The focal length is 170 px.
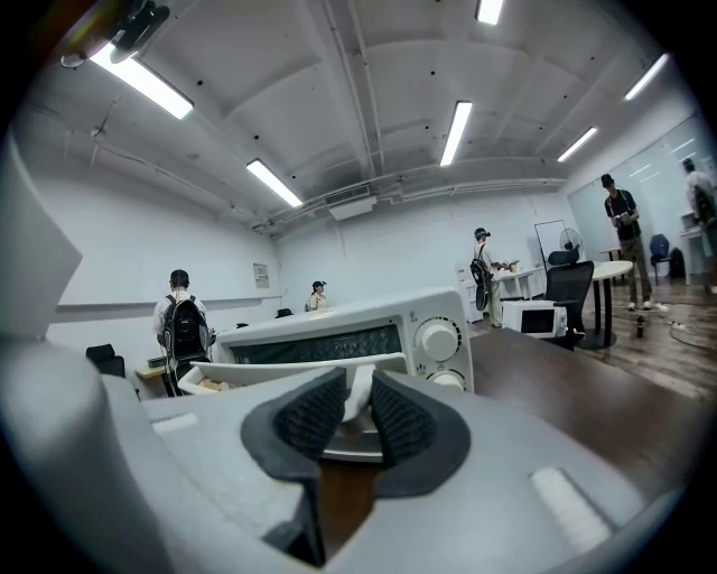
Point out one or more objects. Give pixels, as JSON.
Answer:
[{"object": "handle", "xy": [359, 392]}]

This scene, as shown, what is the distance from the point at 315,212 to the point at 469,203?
11.956 feet

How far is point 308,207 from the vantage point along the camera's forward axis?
10.827 ft

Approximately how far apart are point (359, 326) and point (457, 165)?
4347mm

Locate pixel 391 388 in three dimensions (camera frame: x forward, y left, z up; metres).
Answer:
(0.084, -0.017, -0.055)

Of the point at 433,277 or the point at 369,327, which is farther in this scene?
the point at 433,277

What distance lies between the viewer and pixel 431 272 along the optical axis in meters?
3.458

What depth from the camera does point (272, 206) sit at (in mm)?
3222

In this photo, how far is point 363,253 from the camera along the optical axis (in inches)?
148.73

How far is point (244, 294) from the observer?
2.899m

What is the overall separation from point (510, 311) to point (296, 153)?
11.284ft

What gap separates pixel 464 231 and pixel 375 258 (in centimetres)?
209.0

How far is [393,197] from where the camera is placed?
3.283m

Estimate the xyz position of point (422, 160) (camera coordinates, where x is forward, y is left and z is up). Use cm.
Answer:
(303.9, -134.4, 276.0)

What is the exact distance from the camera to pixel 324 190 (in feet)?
11.064

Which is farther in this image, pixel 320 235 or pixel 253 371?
pixel 320 235

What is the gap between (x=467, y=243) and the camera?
3299mm

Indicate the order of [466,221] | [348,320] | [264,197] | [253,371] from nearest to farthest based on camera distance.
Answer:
[253,371], [348,320], [264,197], [466,221]
